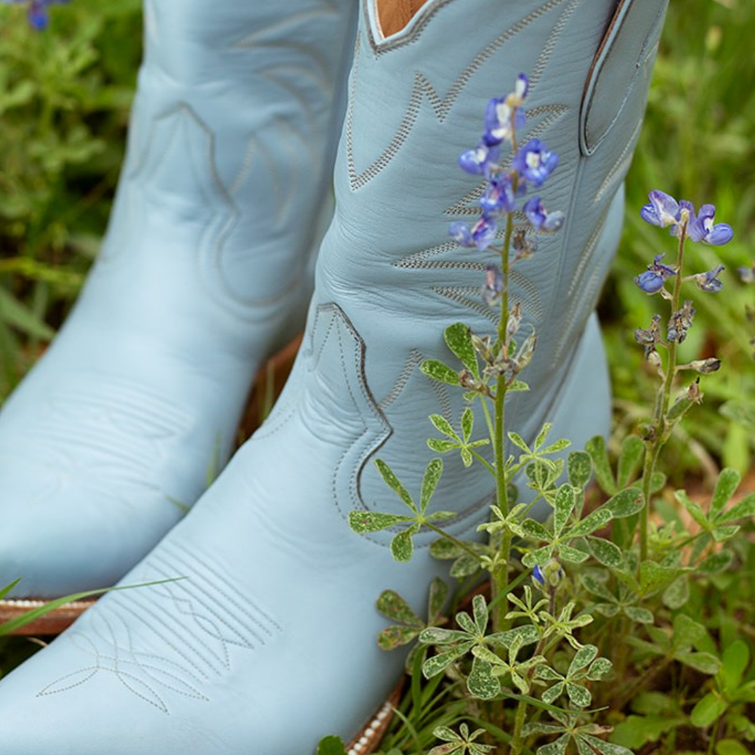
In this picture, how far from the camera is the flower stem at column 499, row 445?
Approximately 25.4 in.
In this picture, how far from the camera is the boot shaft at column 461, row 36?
Approximately 24.9 in.
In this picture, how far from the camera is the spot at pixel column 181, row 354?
Approximately 32.0 in.
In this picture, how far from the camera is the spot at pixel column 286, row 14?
Approximately 31.3 in.
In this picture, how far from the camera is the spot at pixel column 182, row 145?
Approximately 32.1 in.
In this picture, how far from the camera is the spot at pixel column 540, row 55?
Approximately 25.0 in.
